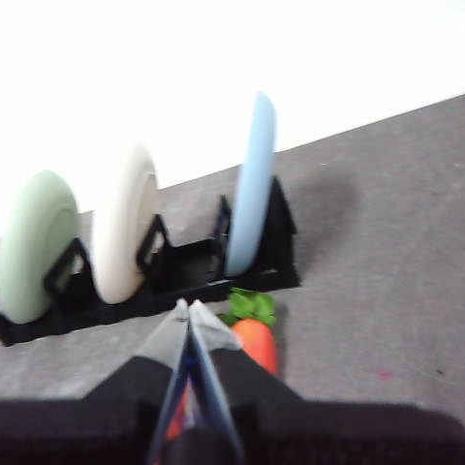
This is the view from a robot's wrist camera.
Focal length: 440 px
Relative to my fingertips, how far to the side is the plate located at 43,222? left by 0.165 m
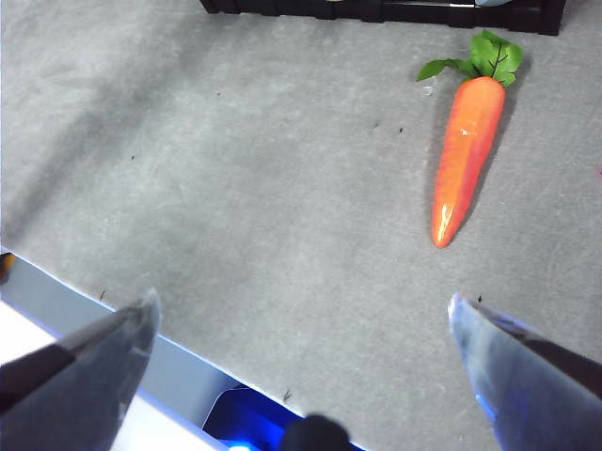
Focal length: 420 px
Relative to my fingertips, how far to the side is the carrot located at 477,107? right by 0.133 m
